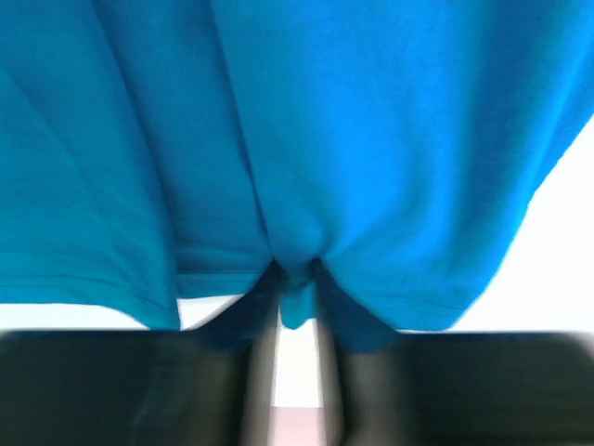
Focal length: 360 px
the depth at point (x=380, y=128) in meters? Tell me briefly. Around 0.10 m.
Less than 0.097 m from the camera: is that where point (x=376, y=224) is? No.
Check which of point (x=429, y=301) and point (x=20, y=211) is farther from the camera. Tell me briefly. Point (x=429, y=301), I'd say.
Identify the one closer to the camera: point (x=163, y=61) or point (x=290, y=177). Tell me briefly. Looks like point (x=163, y=61).
Estimate the camera's range to point (x=35, y=38). Answer in meters. Tell me briefly. Close to 0.08 m.
I want to know how far point (x=429, y=301) is from point (x=163, y=61). Answer in meters. Answer in a sentence. That's roughly 0.14 m.
